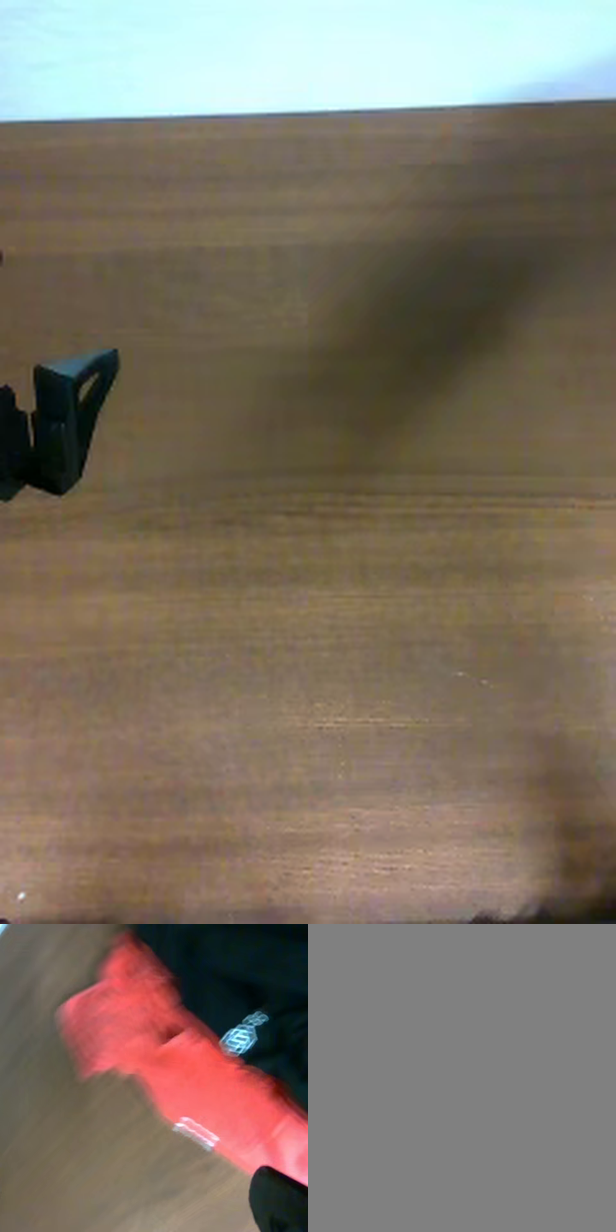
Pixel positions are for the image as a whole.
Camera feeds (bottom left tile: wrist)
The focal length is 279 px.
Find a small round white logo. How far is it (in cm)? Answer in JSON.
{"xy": [244, 1033], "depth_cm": 24.8}
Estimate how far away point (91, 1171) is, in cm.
34.4
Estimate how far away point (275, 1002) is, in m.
0.235
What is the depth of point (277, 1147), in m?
0.245
